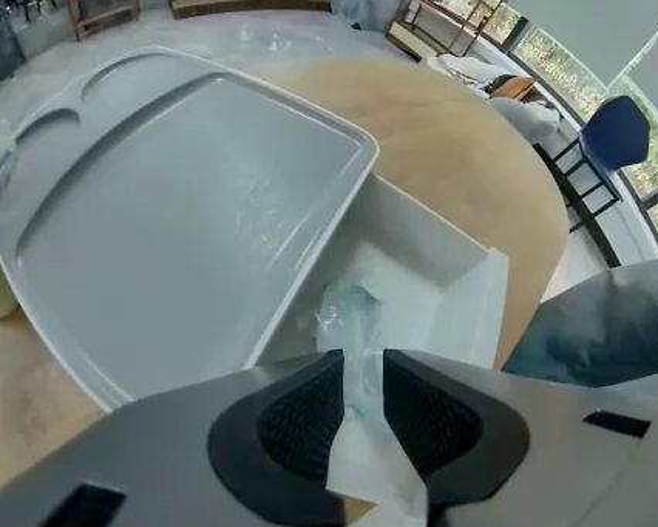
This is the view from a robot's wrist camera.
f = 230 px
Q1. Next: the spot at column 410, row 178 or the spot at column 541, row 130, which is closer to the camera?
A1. The spot at column 410, row 178.

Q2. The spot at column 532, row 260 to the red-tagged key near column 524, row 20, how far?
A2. I don't see the red-tagged key anywhere in the frame.

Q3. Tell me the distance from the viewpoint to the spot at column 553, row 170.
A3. 46 inches.

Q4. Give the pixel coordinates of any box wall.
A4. column 459, row 266

